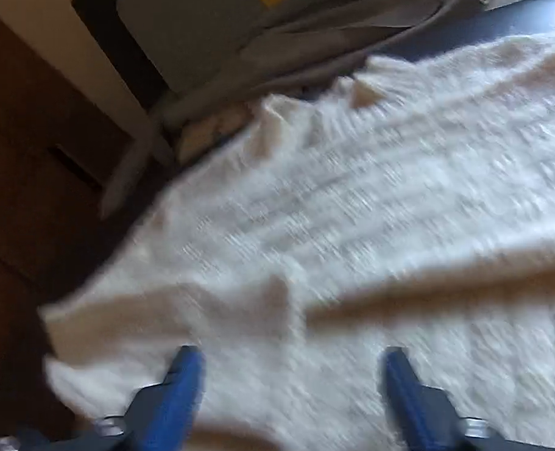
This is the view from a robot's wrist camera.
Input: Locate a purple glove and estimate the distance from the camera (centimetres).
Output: This image doesn't seem to have a purple glove in it.
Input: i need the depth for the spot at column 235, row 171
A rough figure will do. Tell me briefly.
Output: 31 centimetres, roughly.
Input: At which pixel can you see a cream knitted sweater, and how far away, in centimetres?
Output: column 442, row 216, 16 centimetres
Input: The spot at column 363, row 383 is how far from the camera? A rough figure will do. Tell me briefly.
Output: The camera is 14 centimetres from the spot at column 363, row 383.
